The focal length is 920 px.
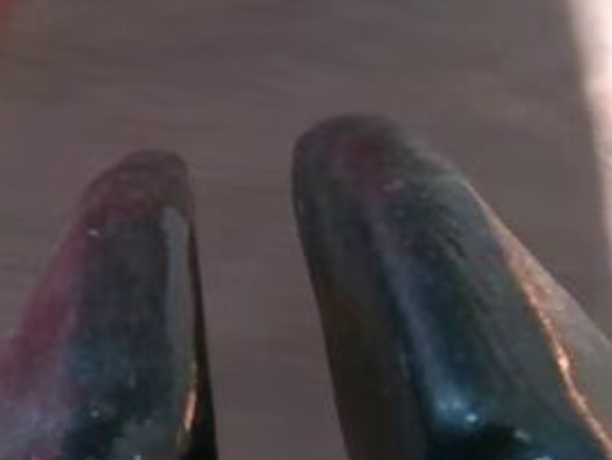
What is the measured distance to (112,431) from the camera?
0.06 m

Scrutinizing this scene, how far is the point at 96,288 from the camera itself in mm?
64

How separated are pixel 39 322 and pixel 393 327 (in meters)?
0.03

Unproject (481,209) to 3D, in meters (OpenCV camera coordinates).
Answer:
(0.014, -0.002, 0.075)

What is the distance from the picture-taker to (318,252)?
0.261 ft

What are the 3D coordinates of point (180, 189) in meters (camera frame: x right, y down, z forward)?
(-0.011, -0.004, 0.080)

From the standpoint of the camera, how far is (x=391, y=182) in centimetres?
7.6

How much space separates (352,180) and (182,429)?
0.095 ft

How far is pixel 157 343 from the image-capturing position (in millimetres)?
61

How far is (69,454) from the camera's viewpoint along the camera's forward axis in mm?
55

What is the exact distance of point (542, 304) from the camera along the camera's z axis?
0.218 feet

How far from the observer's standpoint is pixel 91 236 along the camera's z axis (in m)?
0.07

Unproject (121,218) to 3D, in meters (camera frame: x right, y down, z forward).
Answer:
(-0.015, -0.001, 0.071)

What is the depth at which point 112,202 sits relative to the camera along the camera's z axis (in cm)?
7.4
